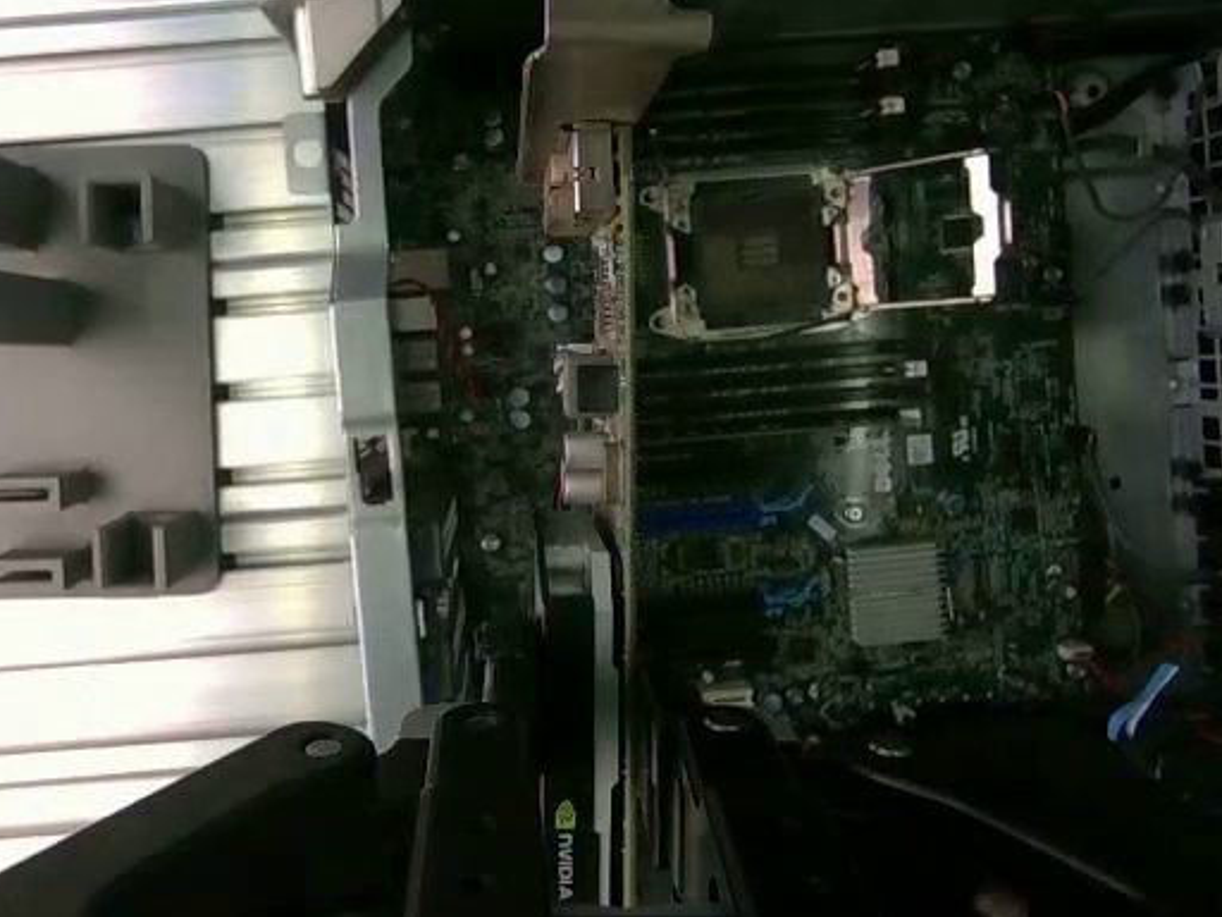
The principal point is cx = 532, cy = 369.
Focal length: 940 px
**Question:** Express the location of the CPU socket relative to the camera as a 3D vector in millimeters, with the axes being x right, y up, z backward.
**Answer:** (110, 54, -422)

